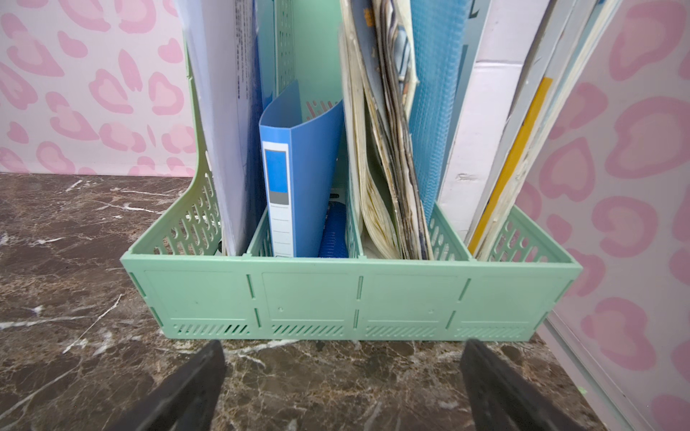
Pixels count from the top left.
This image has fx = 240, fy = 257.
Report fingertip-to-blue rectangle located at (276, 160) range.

10.7 cm.

